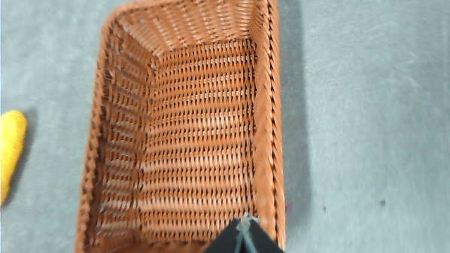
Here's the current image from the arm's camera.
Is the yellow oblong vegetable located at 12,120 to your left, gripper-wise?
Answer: yes
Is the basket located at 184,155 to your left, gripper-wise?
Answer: yes
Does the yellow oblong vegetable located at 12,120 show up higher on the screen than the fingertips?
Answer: yes
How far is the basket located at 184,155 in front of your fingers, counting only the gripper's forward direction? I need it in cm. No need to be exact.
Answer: 22
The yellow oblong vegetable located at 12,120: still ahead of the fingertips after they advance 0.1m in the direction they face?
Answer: yes
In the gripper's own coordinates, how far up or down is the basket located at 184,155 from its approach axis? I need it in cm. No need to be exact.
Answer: 5 down
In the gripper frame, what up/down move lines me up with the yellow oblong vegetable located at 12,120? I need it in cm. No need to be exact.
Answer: 3 down
